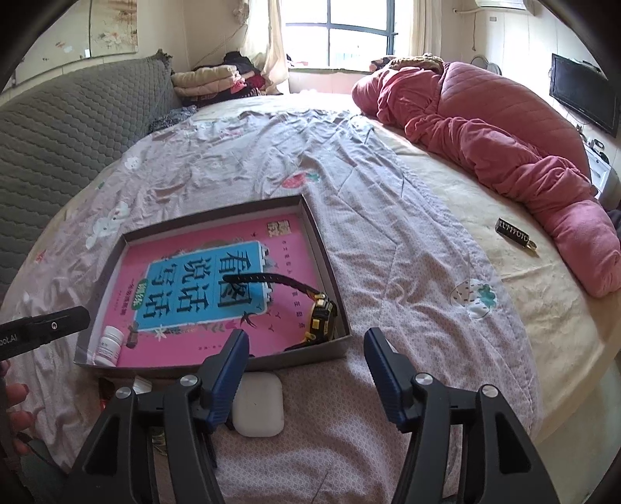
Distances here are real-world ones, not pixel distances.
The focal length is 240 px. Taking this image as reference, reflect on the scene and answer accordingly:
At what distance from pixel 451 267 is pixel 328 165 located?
13.00 inches

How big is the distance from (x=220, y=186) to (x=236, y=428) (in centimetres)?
41.8

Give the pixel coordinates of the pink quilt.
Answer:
(505,155)

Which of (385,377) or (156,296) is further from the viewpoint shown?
(156,296)

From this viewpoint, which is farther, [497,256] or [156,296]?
[497,256]

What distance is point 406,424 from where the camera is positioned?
62 millimetres

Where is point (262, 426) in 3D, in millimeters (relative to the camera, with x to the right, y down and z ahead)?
(-38, 127, 163)

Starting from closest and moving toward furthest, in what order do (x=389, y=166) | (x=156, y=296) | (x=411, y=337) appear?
(x=411, y=337) → (x=156, y=296) → (x=389, y=166)

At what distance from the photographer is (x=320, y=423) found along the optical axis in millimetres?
167

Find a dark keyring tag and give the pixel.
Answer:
(512, 233)

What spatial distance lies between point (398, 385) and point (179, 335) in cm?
22.0

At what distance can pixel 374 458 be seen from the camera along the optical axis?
13.7 cm

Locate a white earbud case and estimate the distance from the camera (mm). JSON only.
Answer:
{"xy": [258, 403], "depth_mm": 173}

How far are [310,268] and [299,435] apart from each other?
179 millimetres

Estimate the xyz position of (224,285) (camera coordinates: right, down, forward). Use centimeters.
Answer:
(-9.5, 1.6, 26.0)

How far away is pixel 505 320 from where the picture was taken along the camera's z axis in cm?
20.9

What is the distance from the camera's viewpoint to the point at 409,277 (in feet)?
0.89

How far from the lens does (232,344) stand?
0.10 meters

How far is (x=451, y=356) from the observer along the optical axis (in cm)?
19.7

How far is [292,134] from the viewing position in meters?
0.61
